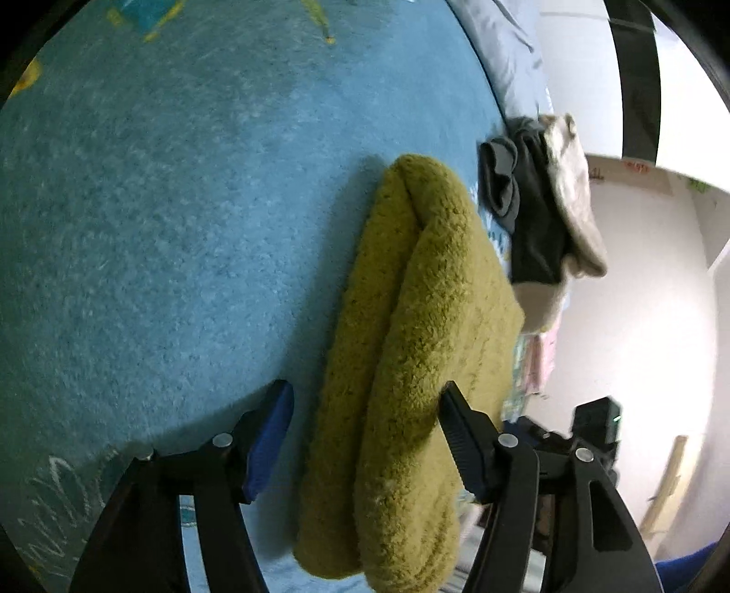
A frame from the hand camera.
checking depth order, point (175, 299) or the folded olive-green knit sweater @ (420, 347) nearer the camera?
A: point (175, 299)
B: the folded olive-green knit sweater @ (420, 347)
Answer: A
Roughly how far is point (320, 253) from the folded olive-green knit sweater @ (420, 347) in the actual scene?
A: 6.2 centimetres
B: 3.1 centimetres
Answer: A
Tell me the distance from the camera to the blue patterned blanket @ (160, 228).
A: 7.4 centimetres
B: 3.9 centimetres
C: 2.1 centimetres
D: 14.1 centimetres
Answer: A
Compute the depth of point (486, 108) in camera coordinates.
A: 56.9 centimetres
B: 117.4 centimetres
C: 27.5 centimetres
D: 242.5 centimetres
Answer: C
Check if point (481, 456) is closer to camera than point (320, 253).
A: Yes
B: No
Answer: A
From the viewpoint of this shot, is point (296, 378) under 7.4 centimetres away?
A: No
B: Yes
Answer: A
